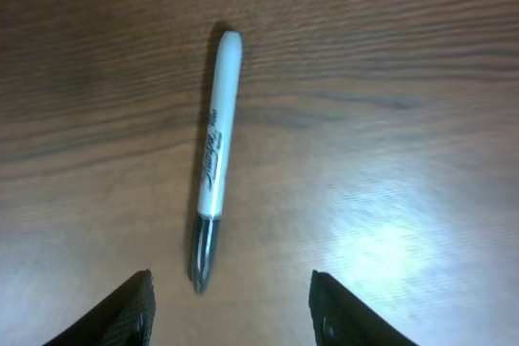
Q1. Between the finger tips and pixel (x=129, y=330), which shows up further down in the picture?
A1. pixel (x=129, y=330)

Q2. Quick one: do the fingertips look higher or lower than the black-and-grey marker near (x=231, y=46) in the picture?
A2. lower

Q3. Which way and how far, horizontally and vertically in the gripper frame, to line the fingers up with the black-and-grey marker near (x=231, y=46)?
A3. 0.1 centimeters left and 6.5 centimeters up

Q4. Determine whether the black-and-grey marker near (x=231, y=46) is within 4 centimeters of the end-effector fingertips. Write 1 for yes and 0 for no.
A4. 0

